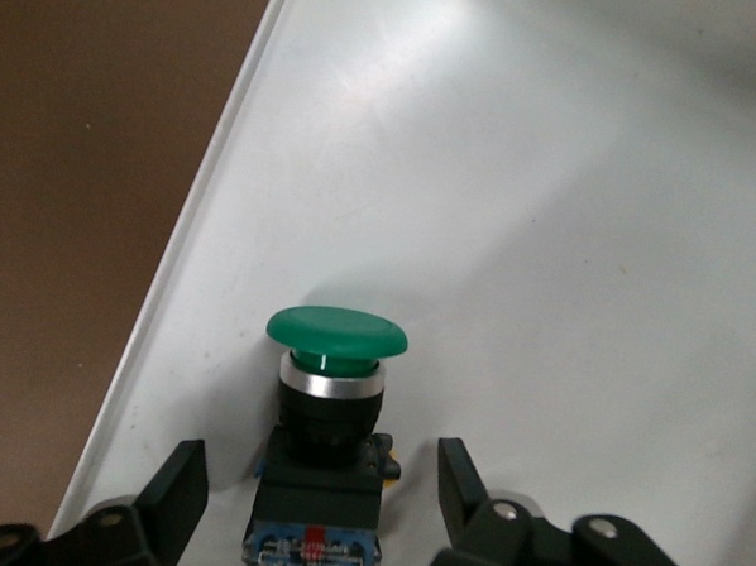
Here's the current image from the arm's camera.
Side offset from my fingertips to the green-capped button near (339,343)? Use a full sentence.
Lining my fingers up with the green-capped button near (339,343) takes a sideways move of 0.007 m right.

The green-capped button near (339,343) relative to the end effector axis, up/down, as seen from the wrist camera? Use a full sentence.
Measured in the wrist cam image, the green-capped button near (339,343)'s vertical distance from the end effector's aim line is 0.047 m up.

